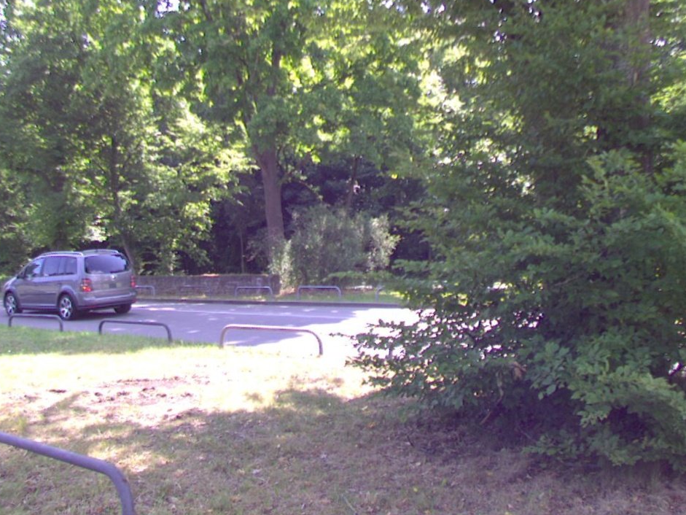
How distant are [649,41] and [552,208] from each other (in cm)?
116

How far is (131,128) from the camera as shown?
2875 cm

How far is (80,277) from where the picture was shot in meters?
16.9

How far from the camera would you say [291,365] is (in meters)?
8.33

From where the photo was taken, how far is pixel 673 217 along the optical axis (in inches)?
144

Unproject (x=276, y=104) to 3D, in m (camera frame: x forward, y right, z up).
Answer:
(24.53, -2.28, 5.04)

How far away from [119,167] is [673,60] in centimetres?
3049

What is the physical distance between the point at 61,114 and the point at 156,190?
195 inches

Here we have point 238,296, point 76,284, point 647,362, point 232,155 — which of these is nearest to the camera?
point 647,362

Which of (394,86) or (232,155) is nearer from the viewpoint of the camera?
(394,86)

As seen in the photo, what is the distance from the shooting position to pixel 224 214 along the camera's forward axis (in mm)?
47467

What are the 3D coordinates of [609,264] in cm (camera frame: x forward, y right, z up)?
(398, 142, -3)

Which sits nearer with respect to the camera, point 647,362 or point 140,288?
point 647,362

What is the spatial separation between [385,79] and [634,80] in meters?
1.71

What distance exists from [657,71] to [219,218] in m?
44.1

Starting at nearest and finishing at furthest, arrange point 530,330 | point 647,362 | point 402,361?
point 647,362 < point 530,330 < point 402,361

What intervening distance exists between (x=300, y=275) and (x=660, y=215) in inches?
894

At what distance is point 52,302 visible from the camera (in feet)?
58.5

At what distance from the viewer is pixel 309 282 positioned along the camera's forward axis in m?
26.3

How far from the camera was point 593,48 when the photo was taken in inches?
171

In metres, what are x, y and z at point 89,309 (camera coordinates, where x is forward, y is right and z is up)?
(16.79, -5.97, -1.20)

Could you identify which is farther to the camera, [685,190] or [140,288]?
[140,288]

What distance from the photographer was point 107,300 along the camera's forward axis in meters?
16.6
